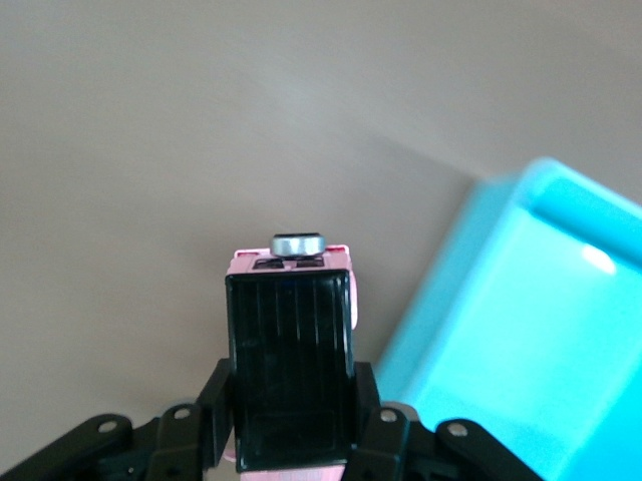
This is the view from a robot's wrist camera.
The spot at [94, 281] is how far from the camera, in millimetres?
352 millimetres.
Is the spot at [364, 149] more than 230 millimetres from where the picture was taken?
Yes.
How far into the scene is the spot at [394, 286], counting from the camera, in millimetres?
About 359 millimetres from the camera.
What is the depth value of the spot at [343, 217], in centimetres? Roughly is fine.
Approximately 35 centimetres.
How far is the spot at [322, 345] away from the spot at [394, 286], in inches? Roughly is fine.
The distance is about 9 inches.
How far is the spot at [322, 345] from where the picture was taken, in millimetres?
The spot at [322, 345] sits about 137 millimetres away.
